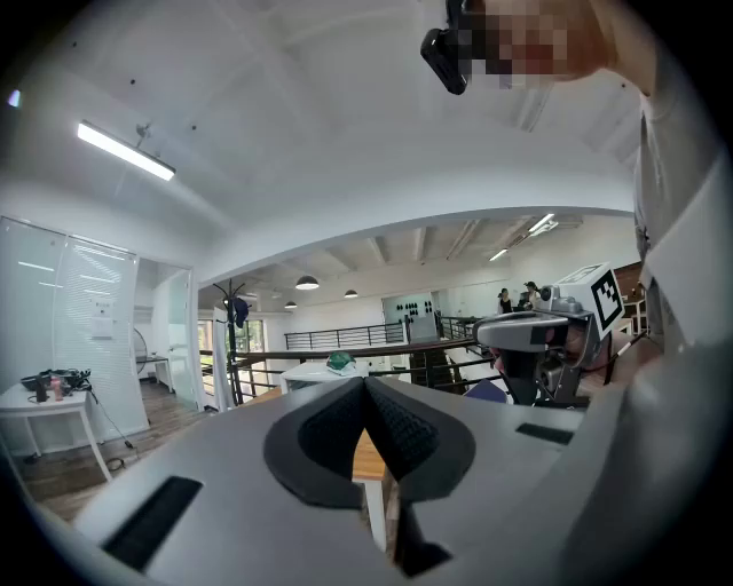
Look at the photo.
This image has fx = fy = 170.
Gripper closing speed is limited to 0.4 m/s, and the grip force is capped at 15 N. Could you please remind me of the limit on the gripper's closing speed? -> The gripper's closing speed is limited to 0.4 m/s.
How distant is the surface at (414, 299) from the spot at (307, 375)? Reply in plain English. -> Roughly 7.05 m in a straight line.
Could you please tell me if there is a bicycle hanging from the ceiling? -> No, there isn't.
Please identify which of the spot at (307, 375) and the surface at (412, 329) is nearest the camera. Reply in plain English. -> Pretty sure it's the spot at (307, 375).
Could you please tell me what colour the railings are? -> Black
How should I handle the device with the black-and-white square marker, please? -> Hold it gently and keep the marker uncovered.
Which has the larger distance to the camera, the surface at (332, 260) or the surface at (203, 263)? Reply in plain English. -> The surface at (332, 260) is deeper.
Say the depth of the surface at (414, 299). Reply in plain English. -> Somewhere near 7.36 m.
